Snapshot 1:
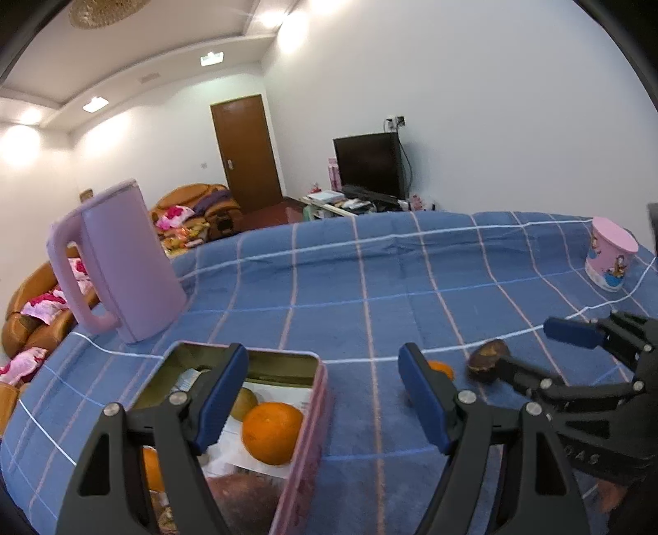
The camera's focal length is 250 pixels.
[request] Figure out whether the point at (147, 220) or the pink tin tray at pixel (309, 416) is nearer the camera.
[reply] The pink tin tray at pixel (309, 416)
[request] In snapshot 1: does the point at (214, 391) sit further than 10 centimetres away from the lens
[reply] No
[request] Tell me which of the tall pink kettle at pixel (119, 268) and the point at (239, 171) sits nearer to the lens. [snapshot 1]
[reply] The tall pink kettle at pixel (119, 268)
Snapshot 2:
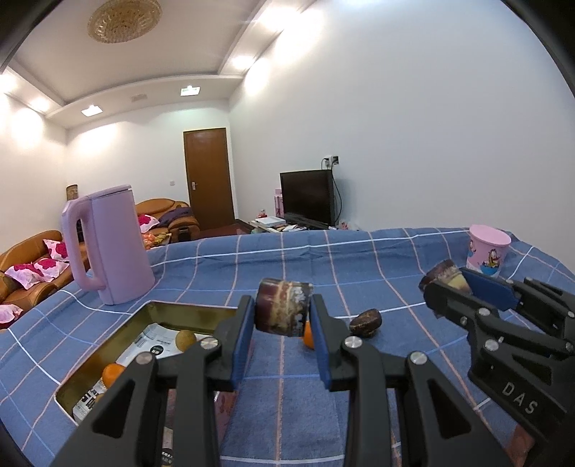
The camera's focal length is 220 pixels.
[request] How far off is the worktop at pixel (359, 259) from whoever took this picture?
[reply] Roughly 39.3 centimetres
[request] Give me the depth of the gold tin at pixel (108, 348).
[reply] Roughly 16.7 centimetres
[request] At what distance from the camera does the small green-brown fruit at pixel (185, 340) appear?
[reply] Roughly 21.4 centimetres
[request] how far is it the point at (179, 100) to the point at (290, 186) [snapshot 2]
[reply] Roughly 336.1 centimetres
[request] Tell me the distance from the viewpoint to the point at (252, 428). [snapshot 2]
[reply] Roughly 13.2 centimetres
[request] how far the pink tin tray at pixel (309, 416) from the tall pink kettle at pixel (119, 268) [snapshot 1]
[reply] Roughly 30.0 centimetres
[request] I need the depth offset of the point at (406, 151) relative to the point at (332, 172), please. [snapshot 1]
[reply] Roughly -78.7 centimetres
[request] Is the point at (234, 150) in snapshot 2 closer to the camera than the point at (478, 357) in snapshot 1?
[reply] No
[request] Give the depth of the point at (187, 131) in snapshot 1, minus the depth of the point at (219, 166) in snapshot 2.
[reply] -104.9 centimetres
